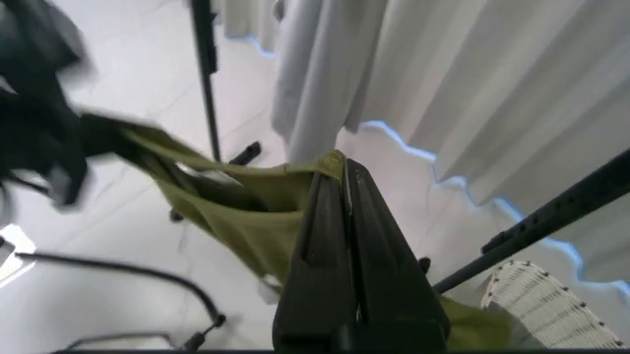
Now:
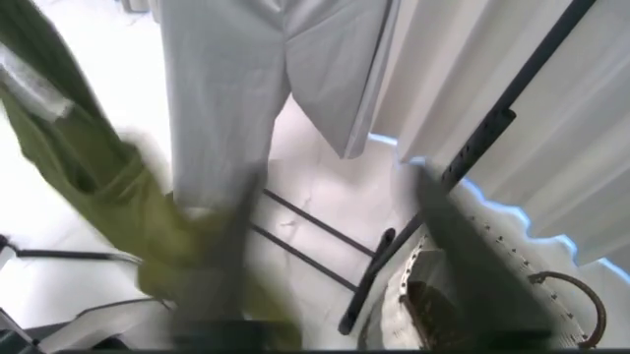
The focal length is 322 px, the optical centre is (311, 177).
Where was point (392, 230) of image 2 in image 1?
[427, 260]
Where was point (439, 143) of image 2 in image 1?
[486, 164]
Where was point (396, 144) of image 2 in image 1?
[434, 159]
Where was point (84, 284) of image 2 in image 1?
[84, 295]
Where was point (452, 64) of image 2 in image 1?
[517, 79]
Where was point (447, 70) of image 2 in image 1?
[510, 85]
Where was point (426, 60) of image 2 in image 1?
[484, 71]
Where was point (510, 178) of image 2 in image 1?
hidden
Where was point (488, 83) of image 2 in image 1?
[558, 104]
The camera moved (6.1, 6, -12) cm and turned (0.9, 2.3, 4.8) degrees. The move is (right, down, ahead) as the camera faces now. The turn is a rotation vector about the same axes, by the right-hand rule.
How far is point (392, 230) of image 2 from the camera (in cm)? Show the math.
Same point in image 1: (427, 260)
Lens distortion: small
Corrected for the turn = (427, 260) rotated by (-0.9, -2.3, -4.8) degrees = (420, 255)
Parallax in x = 420 - 392 = 28 px
Pixels from centre = 420 - 311 = 109 px
Depth = (focal length * move right - pixels from centre * move ahead) / parallax = (322 * 6.1 - 109 * (-12)) / 28 = (1964.2 - (-1308)) / 28 = 3272.2 / 28 = 116.9 cm
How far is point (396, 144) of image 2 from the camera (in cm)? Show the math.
Same point in image 1: (434, 159)
Lens distortion: small
Corrected for the turn = (434, 159) rotated by (-0.9, -2.3, -4.8) degrees = (418, 155)
Parallax in x = 418 - 396 = 22 px
Pixels from centre = 418 - 311 = 107 px
Depth = (focal length * move right - pixels from centre * move ahead) / parallax = (322 * 6.1 - 107 * (-12)) / 22 = (1964.2 - (-1284)) / 22 = 3248.2 / 22 = 147.6 cm
